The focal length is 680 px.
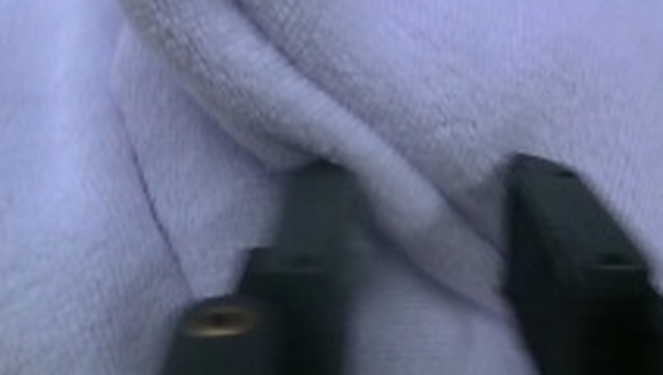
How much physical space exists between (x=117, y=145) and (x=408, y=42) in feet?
0.183

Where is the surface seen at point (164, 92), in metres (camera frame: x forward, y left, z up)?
(0.119, 0.029, 0.017)

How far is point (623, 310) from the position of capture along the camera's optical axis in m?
0.075

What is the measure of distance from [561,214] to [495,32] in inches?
1.75

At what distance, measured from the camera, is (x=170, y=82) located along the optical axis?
119 millimetres

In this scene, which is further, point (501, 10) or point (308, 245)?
point (501, 10)

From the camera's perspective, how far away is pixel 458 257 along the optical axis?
0.117m

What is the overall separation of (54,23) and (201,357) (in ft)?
0.345

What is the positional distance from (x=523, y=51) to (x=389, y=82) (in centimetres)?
3.1

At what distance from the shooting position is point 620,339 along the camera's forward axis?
76 millimetres

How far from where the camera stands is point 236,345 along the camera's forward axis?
2.77 inches

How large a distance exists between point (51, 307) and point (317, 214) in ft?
0.149

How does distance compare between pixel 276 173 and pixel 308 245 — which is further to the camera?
pixel 276 173

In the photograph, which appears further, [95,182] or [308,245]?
[95,182]

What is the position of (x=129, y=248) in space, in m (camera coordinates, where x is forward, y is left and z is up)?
(0.114, 0.033, -0.010)

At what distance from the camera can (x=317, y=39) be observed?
9.9 cm

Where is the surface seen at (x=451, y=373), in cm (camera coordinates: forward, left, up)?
(11.8, -2.1, -3.2)

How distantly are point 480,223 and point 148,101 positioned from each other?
0.061 metres

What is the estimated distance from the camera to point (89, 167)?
0.400ft

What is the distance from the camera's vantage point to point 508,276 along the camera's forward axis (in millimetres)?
101

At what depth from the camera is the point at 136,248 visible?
11.4cm
